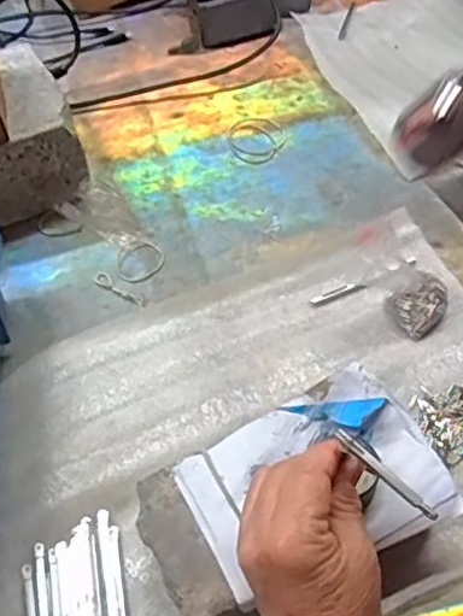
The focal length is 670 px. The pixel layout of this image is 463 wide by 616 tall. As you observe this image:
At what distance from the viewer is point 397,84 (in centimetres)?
64.7

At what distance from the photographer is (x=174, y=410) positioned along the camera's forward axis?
444mm

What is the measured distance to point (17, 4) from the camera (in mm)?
777

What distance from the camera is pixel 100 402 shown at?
17.59 inches

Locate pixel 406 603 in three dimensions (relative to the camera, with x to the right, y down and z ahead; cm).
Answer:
(9.8, 16.5, 37.1)

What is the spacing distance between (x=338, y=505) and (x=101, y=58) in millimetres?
569

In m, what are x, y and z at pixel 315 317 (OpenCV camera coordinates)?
(0.062, 0.007, 0.498)

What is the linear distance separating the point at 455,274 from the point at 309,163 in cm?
17.5

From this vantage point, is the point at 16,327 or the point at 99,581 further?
the point at 16,327

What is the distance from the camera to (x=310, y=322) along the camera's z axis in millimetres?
496

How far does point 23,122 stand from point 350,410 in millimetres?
347

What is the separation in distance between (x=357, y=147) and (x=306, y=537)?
41.5 cm

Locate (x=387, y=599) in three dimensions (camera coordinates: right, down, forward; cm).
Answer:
(8.7, 16.3, 37.0)

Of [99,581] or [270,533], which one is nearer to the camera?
[270,533]

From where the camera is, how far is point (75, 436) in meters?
0.432

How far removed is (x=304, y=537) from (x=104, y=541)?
0.156 meters

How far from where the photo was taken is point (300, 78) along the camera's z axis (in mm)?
684

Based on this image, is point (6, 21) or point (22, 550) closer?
point (22, 550)

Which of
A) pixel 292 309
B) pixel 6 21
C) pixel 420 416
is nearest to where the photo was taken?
pixel 420 416

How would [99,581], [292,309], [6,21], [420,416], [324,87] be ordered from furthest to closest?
1. [6,21]
2. [324,87]
3. [292,309]
4. [420,416]
5. [99,581]

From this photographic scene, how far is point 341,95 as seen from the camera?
0.634m

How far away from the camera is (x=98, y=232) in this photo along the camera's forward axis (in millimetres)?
556

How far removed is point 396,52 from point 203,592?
569 millimetres
